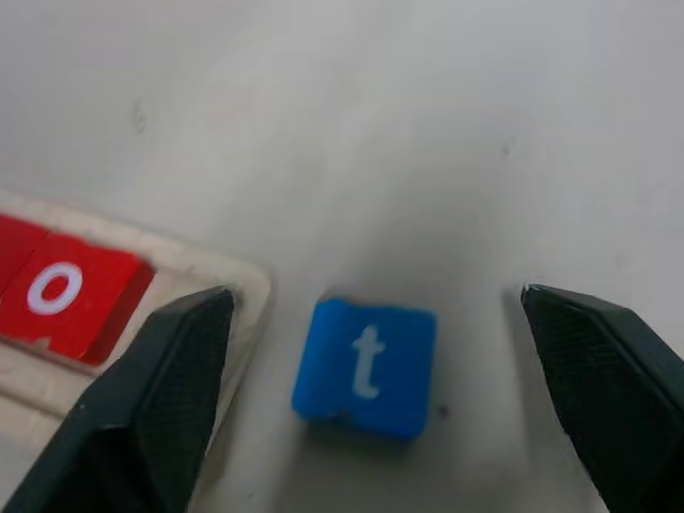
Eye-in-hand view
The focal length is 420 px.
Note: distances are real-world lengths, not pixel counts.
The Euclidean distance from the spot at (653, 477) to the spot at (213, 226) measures 4.6 in.
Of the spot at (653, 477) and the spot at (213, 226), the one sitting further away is the spot at (213, 226).
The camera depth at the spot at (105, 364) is 4.3 in.
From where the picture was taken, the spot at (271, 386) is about 4.2 in away.
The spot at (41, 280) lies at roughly 4.4 in from the camera.
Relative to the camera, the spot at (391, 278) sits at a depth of 4.8 in.
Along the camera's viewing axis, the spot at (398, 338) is 4.0 in out.
